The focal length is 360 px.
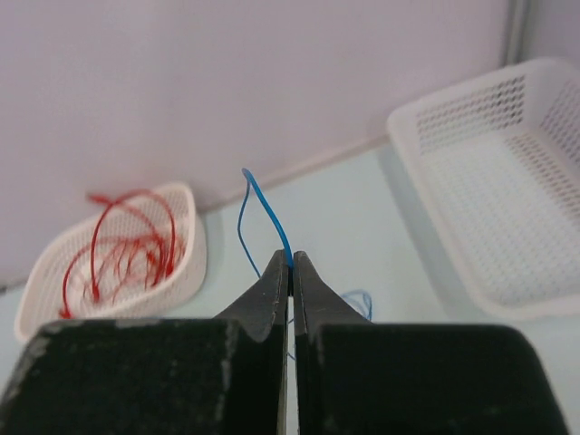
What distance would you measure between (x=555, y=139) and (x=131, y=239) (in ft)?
2.502

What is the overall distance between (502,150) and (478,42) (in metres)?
0.181

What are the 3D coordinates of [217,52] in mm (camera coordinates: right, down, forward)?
(-110, -240, 503)

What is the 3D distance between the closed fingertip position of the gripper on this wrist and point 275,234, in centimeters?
47.9

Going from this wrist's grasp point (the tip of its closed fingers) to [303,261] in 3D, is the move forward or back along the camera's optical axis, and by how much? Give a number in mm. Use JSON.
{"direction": "back", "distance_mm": 22}

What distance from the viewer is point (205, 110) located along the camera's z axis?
57.2 centimetres

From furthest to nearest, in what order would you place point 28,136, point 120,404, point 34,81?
point 28,136 > point 34,81 > point 120,404

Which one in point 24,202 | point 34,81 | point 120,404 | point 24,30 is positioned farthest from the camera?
point 24,202

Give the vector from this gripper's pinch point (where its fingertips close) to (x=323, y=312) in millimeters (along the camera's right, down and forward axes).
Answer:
(8, 5, -65)

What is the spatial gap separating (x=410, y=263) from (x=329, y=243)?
0.132 metres

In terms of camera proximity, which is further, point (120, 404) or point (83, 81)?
point (83, 81)

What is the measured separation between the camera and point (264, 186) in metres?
0.706

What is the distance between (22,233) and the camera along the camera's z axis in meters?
0.710

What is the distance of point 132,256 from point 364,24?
0.587 m

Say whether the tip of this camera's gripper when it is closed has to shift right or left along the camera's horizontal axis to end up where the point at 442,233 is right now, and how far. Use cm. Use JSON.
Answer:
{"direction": "right", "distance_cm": 17.4}

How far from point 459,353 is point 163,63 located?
0.563 metres

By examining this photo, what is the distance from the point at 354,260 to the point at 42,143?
0.533m

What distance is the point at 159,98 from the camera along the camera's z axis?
21.31 inches

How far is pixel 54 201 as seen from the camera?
0.662 metres

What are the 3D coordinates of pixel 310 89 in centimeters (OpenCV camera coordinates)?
(2.7, -21.3, 57.6)

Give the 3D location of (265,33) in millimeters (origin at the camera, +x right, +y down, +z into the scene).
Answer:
(-40, -262, 496)

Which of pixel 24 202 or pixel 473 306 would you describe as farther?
pixel 24 202

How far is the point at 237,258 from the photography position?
2.053 ft

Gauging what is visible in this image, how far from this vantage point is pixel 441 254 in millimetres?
502

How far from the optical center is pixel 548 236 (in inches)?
18.25

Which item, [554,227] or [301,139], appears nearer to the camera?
[554,227]

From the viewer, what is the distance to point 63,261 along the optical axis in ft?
2.290
